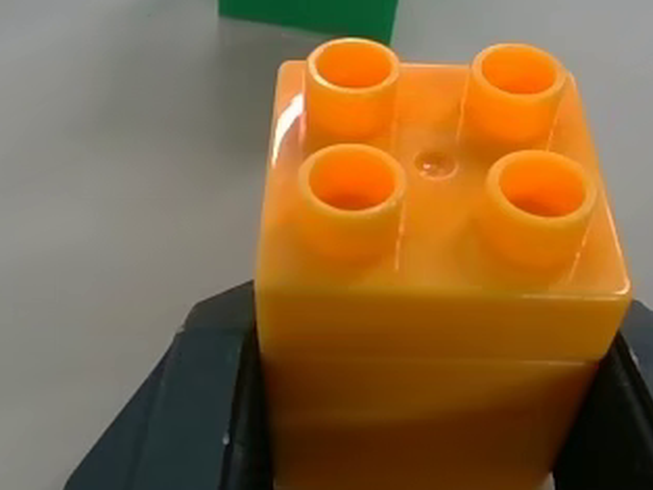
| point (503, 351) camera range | 7.4 cm |
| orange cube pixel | (428, 272) |
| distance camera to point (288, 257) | 7.2 cm |
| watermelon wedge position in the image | not found |
